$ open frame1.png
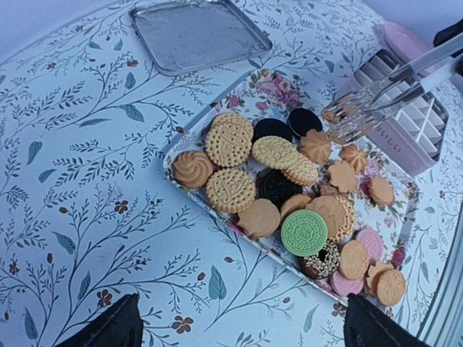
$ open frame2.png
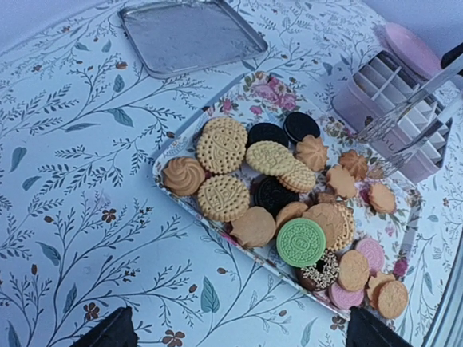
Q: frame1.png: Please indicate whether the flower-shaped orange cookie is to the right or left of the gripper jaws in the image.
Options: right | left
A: right
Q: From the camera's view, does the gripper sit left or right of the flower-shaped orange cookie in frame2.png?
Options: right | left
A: left
